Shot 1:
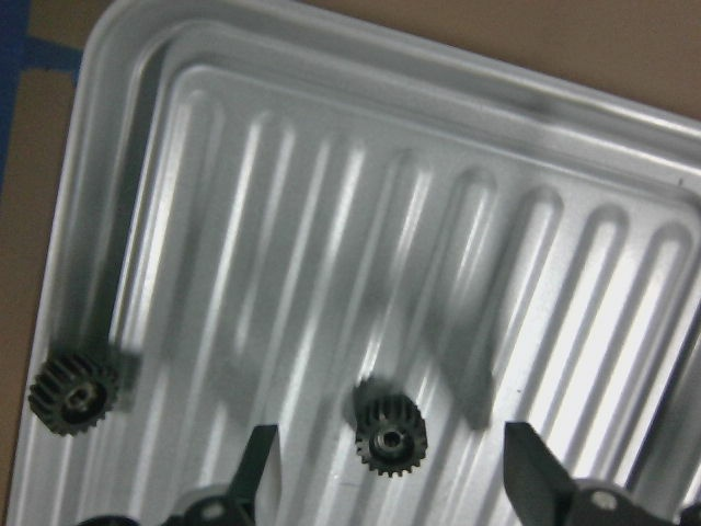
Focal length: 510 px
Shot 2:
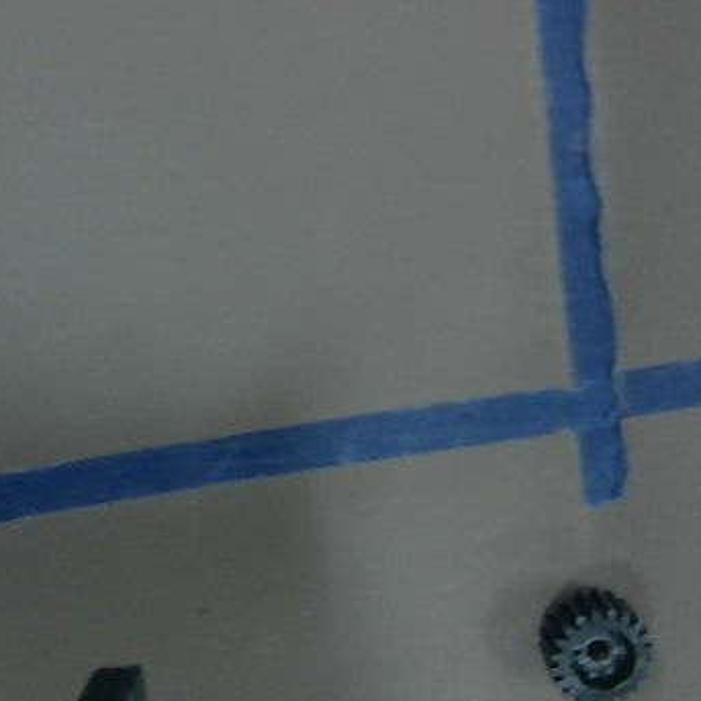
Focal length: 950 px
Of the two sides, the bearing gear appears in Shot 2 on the right.
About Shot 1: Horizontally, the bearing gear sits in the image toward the left.
